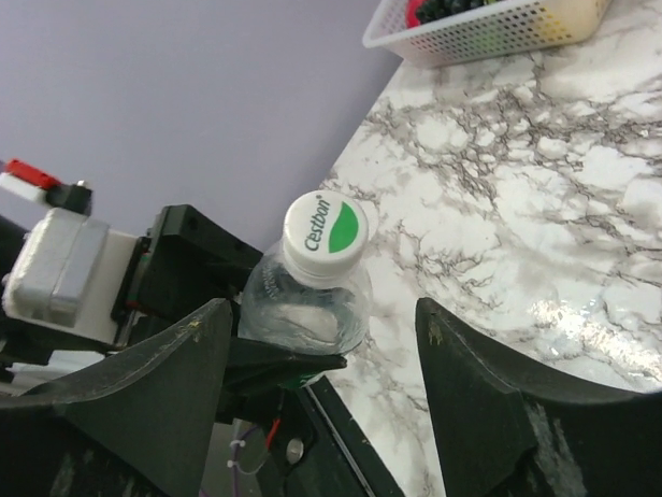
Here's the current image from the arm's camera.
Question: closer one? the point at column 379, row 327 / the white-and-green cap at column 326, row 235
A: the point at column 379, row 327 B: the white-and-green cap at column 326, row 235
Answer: B

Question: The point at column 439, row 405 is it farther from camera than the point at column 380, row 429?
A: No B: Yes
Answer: A

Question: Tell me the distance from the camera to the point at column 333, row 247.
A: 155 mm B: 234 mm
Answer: A

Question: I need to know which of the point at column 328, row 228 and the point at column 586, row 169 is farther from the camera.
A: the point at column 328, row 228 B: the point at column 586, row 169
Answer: B

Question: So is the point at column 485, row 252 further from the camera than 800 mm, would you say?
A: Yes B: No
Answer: B

